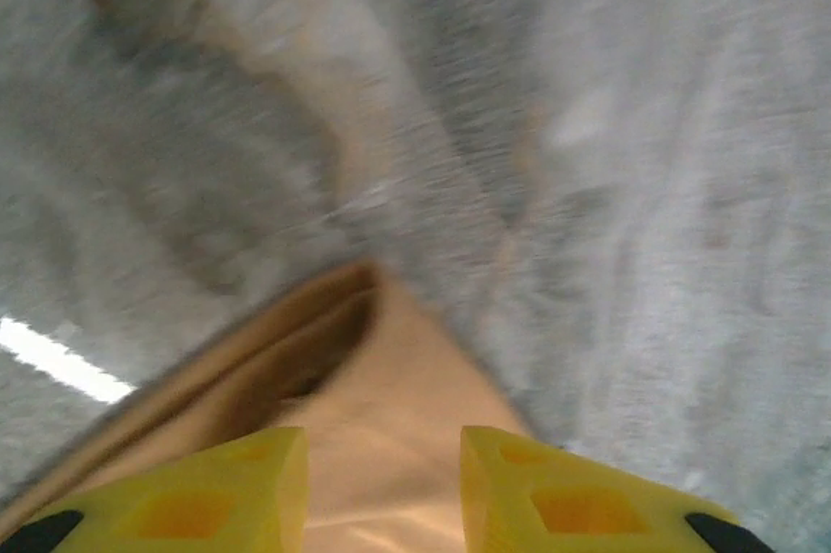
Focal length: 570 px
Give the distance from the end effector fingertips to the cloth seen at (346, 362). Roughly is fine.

0.03 m.

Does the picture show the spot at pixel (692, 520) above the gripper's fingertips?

No.

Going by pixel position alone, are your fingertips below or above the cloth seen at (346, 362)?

Below.

